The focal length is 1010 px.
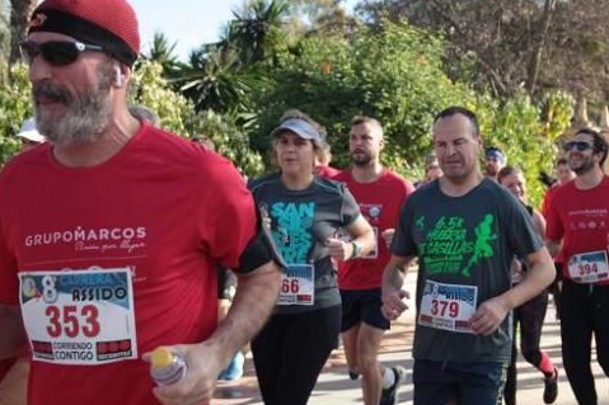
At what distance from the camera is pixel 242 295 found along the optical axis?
2605 mm

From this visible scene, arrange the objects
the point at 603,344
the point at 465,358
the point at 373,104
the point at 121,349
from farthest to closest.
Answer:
1. the point at 373,104
2. the point at 603,344
3. the point at 465,358
4. the point at 121,349

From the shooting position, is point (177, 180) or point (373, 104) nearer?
point (177, 180)

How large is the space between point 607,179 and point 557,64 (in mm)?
16041

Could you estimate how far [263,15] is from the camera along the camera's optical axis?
29.8 meters

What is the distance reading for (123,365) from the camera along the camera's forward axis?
2.45m

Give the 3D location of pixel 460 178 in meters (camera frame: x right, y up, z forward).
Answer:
(0.71, 0.11, 4.52)

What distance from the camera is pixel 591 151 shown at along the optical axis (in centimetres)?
630

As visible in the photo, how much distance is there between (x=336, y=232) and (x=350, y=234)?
0.16 meters

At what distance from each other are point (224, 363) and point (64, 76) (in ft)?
2.58

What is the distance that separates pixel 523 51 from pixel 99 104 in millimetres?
20292

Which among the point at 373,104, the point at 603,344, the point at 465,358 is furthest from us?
the point at 373,104

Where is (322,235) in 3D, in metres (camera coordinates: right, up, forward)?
(0.10, -0.17, 5.30)

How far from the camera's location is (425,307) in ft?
14.8

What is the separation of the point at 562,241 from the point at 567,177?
3431 millimetres

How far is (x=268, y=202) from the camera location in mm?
5477

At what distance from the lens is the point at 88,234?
247 centimetres

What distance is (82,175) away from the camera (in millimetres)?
2529

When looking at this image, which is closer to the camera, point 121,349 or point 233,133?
point 121,349

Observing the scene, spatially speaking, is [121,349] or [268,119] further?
[268,119]

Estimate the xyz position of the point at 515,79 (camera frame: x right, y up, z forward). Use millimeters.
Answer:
(4602, 2691, 21773)

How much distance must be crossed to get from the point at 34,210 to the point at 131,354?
432 mm

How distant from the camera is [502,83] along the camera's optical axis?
21.4m
